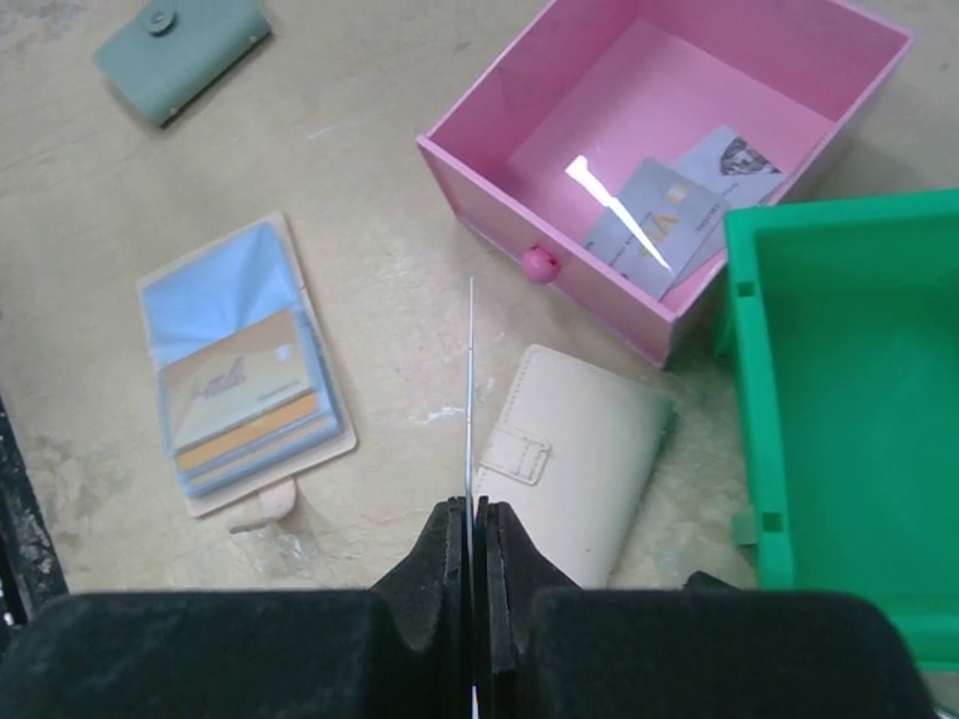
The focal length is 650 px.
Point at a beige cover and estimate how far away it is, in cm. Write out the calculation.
Position in the image: (577, 433)
Edge pixels: (490, 437), (639, 496)
Span in the image = √((639 − 490)² + (496 − 437)²) = 160 px
Real span ≈ 7.4 cm
Distance = focal length × real span / span in the image = 650 × 7.4 / 160 = 30.1 cm
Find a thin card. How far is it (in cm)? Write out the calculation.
Position in the image: (666, 210)
Edge pixels: (618, 196), (695, 254)
Span in the image = √((695 − 618)² + (254 − 196)²) = 96 px
Real span ≈ 5.3 cm
Distance = focal length × real span / span in the image = 650 × 5.3 / 96 = 35.9 cm
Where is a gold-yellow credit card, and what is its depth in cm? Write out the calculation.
Position in the image: (228, 382)
Edge pixels: (167, 412), (301, 348)
Span in the image = √((301 − 167)² + (412 − 348)²) = 148 px
Real span ≈ 8.5 cm
Distance = focal length × real span / span in the image = 650 × 8.5 / 148 = 37.3 cm
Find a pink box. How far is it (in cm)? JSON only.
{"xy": [625, 75], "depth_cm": 37.9}
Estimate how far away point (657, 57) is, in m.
0.377
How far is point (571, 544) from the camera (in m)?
0.290
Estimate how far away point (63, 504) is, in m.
0.382
